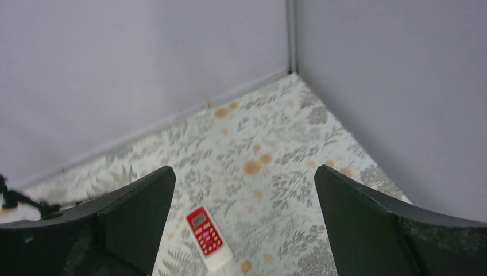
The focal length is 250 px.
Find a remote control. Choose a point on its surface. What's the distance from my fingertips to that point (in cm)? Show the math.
Where the fingertips would meet: at (244, 171), depth ≈ 14.9 cm
Remote control: at (208, 237), depth ≈ 49.0 cm
Forward = object depth − fingertip depth = 49.0 − 14.9 = 34.1 cm
Right of the fingertips ≈ -7.4 cm
Down from the fingertips ≈ 17.2 cm
Straight-line distance = √(forward² + right² + down²) = √(34.1² + (-7.4)² + 17.2²) = 38.9 cm
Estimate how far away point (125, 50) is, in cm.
54.4
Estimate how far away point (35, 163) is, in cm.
65.8
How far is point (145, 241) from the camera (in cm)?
10.8
